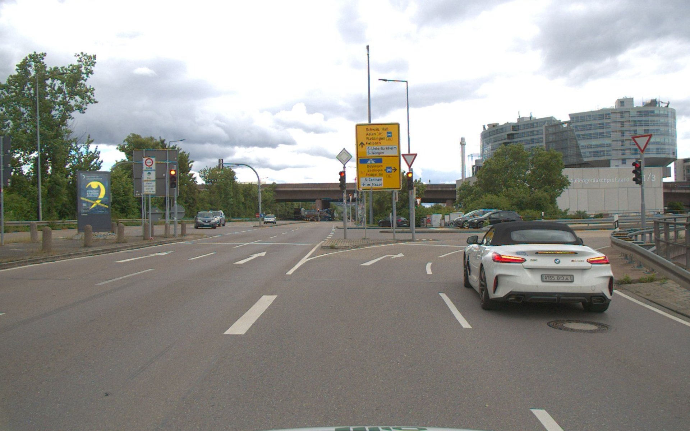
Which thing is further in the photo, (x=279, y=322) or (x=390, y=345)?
(x=279, y=322)

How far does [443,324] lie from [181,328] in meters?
3.41

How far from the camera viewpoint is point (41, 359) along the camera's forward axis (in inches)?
227

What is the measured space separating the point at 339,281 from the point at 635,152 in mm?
17628

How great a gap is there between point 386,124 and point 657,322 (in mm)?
22300

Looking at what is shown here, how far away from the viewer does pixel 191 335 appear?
6877 mm

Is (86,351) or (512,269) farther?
(512,269)

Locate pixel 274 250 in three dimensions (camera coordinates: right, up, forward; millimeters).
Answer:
(-2813, -1367, 21543)

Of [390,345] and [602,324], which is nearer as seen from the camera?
[390,345]

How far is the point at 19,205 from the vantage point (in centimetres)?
4094

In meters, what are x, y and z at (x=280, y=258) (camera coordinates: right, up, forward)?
(-2.18, -1.37, 18.15)

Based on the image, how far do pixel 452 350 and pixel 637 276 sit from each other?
761 cm

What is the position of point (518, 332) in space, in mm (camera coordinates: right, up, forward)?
(2156, -1474, 7467)

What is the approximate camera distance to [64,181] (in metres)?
50.1

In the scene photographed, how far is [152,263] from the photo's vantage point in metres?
15.5

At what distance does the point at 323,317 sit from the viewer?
812 cm

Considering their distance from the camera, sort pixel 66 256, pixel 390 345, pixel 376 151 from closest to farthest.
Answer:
pixel 390 345, pixel 66 256, pixel 376 151

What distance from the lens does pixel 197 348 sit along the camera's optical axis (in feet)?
20.5

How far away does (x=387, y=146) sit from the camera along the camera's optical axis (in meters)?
29.4

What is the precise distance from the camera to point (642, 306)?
362 inches

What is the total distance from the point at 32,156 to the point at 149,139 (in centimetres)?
2286

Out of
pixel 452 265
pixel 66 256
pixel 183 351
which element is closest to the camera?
pixel 183 351

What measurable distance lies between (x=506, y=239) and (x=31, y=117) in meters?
45.4
